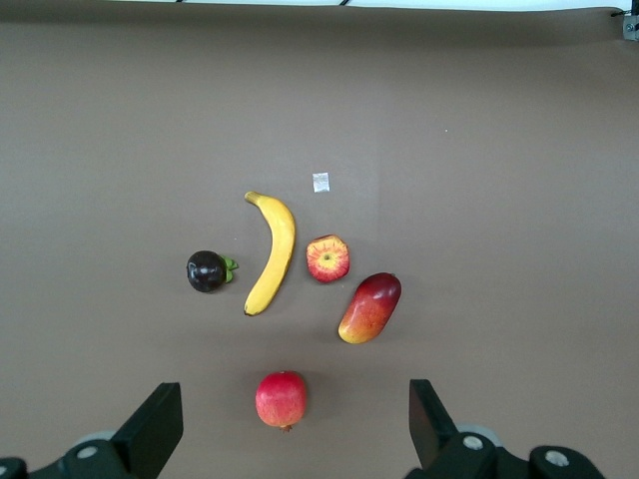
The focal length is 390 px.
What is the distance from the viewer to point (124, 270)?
61.0 cm

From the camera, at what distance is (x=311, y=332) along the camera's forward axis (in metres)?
0.614

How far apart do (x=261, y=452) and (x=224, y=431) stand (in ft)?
0.223

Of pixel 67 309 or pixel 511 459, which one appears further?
pixel 67 309

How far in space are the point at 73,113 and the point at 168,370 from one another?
1.425 feet

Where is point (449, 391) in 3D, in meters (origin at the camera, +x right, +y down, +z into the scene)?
(0.203, 0.236, 0.615)

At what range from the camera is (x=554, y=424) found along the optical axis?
0.615 metres

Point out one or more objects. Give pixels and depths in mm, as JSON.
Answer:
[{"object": "small white scrap", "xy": [321, 182], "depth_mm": 612}, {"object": "apple", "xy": [327, 259], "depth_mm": 555}]

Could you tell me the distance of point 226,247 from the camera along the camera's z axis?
61.2 centimetres

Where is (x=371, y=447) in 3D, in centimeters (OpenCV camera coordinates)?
(7.9, 32.7, 61.6)

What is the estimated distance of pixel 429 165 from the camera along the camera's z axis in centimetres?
61.2

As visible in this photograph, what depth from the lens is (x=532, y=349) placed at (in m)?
0.615

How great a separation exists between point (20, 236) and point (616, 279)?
3.123ft

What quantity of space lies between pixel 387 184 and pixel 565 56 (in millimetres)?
349

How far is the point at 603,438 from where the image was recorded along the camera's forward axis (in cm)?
61.6

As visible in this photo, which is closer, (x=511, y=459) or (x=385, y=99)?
(x=511, y=459)

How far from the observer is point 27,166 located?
0.605 metres
